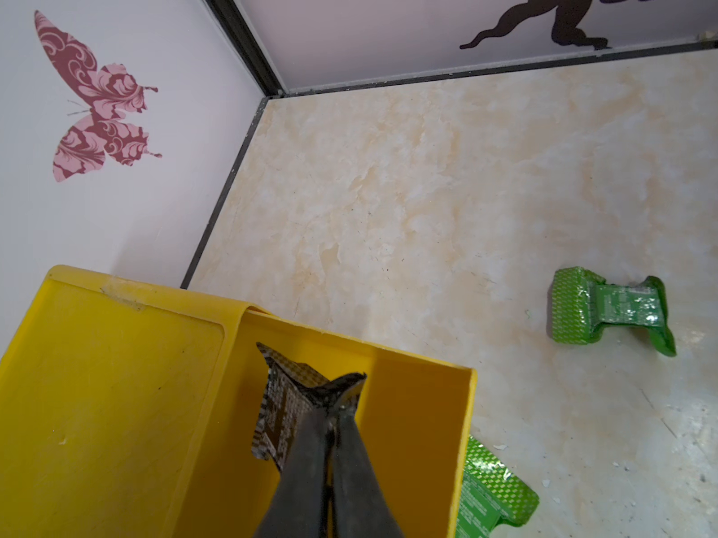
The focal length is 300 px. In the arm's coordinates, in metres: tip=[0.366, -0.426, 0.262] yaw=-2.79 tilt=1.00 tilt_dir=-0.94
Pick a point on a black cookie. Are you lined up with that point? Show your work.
Black cookie: pixel (280, 409)
Where the gripper would land, going straight down: (422, 424)
Gap right in the picture ≈ -0.013 m
Gap up in the picture ≈ 0.005 m
Picture right, in the arm's axes = (cos(yaw), sin(yaw)) = (cos(-2.79), sin(-2.79)) = (-0.939, -0.344)
Picture up, in the arm's axes = (-sin(yaw), cos(yaw)) = (0.344, -0.939)
Move = gap right * picture right + gap up * picture up = -0.013 * (-0.939, -0.344) + 0.005 * (0.344, -0.939) = (0.014, 0.000) m
Target = tip + move = (0.366, -0.426) + (0.014, 0.000) = (0.380, -0.426) m
Distance to move = sqrt(0.014^2 + 0.000^2) = 0.014 m
Lined up (within 0.02 m)? 0.014 < 0.02, so yes
